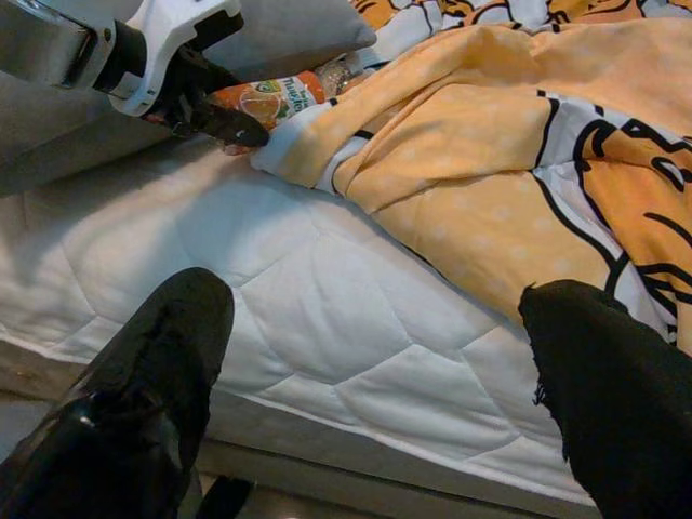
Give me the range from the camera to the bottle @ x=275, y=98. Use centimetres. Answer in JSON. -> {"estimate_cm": 35.9}
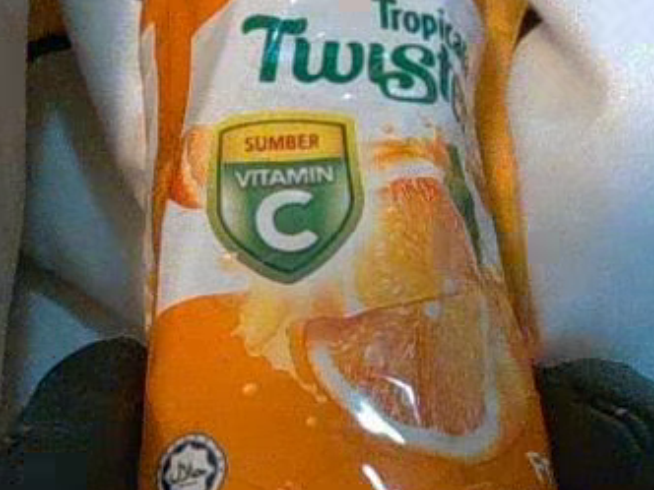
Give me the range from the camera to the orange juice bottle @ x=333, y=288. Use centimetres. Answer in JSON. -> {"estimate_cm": 8.2}
